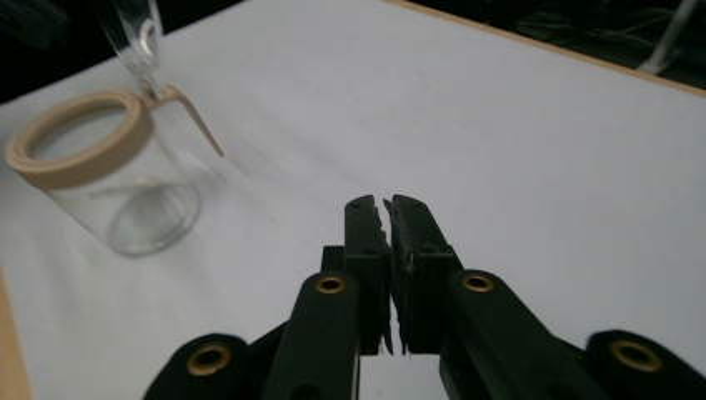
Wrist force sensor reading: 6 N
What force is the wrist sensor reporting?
The wrist sensor is reporting 6 N.
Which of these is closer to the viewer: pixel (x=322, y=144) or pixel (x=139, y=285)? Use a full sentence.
Looking at pixel (x=322, y=144) and pixel (x=139, y=285), the camera sits closer to pixel (x=139, y=285).
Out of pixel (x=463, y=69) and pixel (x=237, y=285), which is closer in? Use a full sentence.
Between pixel (x=463, y=69) and pixel (x=237, y=285), the lens is nearest to pixel (x=237, y=285).
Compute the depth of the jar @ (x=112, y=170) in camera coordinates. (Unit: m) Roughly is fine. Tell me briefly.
The depth at the jar @ (x=112, y=170) is 0.21 metres.
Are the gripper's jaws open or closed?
The gripper is closed, or very nearly so.
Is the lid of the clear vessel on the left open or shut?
The lid is flipped open.
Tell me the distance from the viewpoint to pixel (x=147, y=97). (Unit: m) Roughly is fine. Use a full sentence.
From the viewpoint of this photo, pixel (x=147, y=97) is 0.24 metres away.
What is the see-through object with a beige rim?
A clear jar
